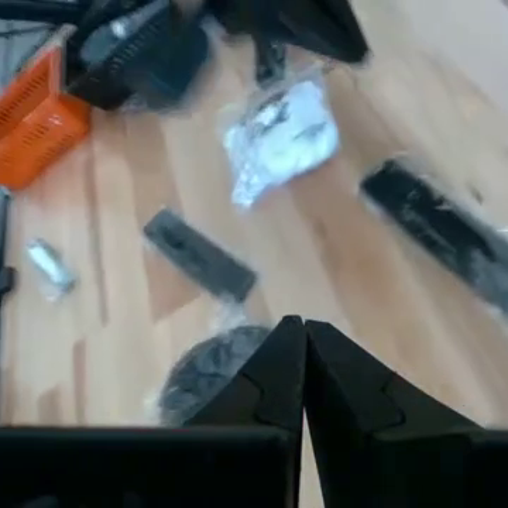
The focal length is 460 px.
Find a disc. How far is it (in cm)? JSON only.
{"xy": [218, 370], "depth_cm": 28.0}
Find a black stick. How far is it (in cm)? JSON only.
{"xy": [463, 240], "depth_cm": 24.1}
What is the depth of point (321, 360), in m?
0.08
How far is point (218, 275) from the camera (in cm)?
32.1
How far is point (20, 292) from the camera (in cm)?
45.7
